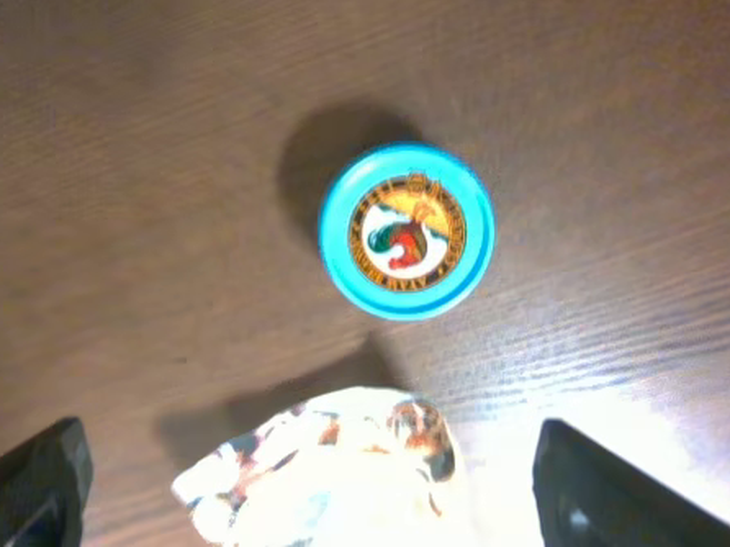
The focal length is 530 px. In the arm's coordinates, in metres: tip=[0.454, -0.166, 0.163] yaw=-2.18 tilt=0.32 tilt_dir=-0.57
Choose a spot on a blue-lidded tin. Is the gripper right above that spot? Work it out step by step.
Blue-lidded tin: at (406, 236)
Spot straight below the gripper: (318, 285)
Offset right in the image ≈ 0.037 m
Offset up in the image ≈ 0.027 m
Image right, in the arm's axes = (cos(yaw), sin(yaw)) = (cos(-2.18), sin(-2.18)) = (-0.572, -0.820)
Image up, in the arm's axes = (-sin(yaw), cos(yaw)) = (0.820, -0.572)
Move = offset right · image right + offset up · image up = 0.037 · (-0.572, -0.820) + 0.027 · (0.820, -0.572) = (0.001, -0.046) m
Goal = tip + move = (0.454, -0.166) + (0.001, -0.046) = (0.455, -0.212) m
Distance to move = √(0.001² + (-0.046)²) = 0.046 m
Lined up (within 0.02 m)? 0.046 ≥ 0.02, so no
